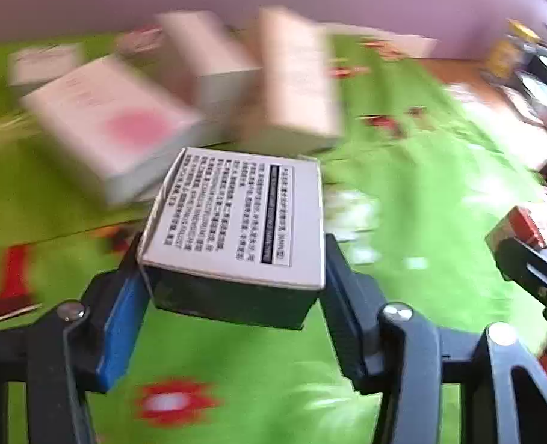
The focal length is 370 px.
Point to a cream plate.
not found
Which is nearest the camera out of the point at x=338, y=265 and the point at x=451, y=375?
the point at x=451, y=375
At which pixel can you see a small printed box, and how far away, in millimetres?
x=239, y=226, 104 mm
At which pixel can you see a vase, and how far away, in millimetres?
not visible
